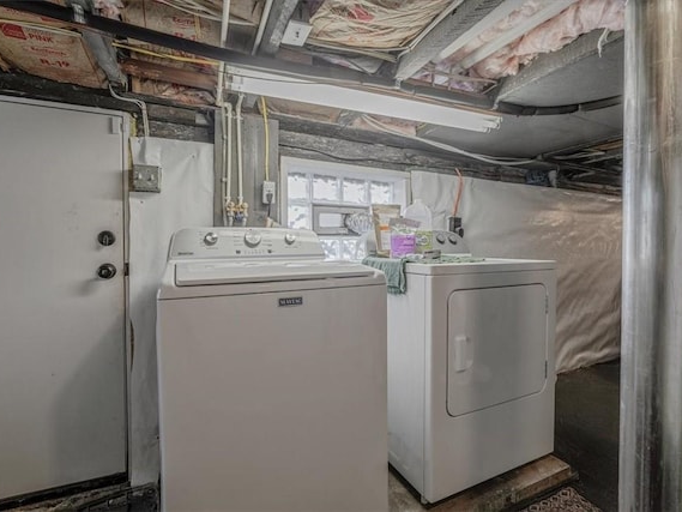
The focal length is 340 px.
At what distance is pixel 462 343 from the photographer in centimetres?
154

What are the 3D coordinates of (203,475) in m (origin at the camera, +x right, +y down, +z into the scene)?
(-0.43, 0.69, 1.07)

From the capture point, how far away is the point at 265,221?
2.13 m

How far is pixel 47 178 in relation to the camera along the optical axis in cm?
172

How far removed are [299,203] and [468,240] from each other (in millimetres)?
1529

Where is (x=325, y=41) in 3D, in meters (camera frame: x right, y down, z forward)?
(-0.07, -0.97, 1.52)

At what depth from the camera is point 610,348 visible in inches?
148

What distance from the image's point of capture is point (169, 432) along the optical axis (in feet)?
3.40

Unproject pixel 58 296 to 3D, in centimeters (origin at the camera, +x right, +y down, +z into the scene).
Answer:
(-144, 21, 175)

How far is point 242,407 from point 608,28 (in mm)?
1992

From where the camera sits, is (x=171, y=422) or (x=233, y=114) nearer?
(x=171, y=422)

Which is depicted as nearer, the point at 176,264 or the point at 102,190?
the point at 176,264

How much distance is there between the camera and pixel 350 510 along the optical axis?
1278mm

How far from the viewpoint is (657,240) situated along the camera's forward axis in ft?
2.99

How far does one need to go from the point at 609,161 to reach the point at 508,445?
327 centimetres

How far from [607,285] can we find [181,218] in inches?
170

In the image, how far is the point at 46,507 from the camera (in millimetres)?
1690

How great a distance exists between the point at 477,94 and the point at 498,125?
0.31m

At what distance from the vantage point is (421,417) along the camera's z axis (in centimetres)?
153

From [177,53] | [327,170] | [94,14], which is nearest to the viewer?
[94,14]

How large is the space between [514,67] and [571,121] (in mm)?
851

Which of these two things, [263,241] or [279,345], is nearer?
[279,345]

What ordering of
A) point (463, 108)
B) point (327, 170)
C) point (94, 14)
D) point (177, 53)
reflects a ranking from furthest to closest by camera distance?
point (327, 170) → point (463, 108) → point (177, 53) → point (94, 14)
